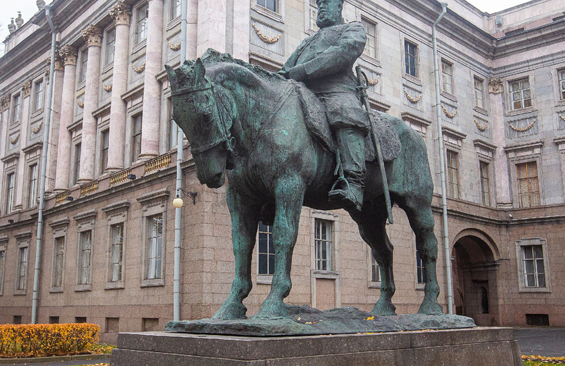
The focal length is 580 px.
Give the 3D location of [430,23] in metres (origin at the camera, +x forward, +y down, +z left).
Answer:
(26.74, -7.33, -6.79)

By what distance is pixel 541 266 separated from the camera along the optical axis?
27.7m

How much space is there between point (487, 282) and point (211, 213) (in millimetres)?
17472

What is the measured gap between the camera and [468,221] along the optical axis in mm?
26604

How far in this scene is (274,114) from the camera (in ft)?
18.3

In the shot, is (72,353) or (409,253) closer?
(72,353)

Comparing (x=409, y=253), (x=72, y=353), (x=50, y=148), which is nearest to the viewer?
(x=72, y=353)

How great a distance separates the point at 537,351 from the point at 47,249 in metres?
20.4

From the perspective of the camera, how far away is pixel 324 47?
641cm

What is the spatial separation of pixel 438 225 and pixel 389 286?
61.1 feet

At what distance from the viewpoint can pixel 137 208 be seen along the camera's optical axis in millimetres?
20440

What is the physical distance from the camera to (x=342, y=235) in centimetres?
2030

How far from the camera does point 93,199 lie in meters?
22.9

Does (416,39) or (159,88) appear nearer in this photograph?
(159,88)

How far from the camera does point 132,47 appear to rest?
911 inches

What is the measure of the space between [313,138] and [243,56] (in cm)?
1277

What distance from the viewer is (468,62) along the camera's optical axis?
2893cm

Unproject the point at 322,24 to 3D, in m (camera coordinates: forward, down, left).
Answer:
(6.74, -1.83, -0.46)

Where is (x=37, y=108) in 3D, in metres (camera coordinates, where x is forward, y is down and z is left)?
(30.10, -3.80, 12.53)

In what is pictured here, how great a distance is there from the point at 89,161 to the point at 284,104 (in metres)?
20.3

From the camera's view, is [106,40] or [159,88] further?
[106,40]

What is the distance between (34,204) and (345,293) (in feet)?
54.8

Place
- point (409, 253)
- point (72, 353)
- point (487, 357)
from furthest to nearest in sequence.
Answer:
point (409, 253), point (72, 353), point (487, 357)
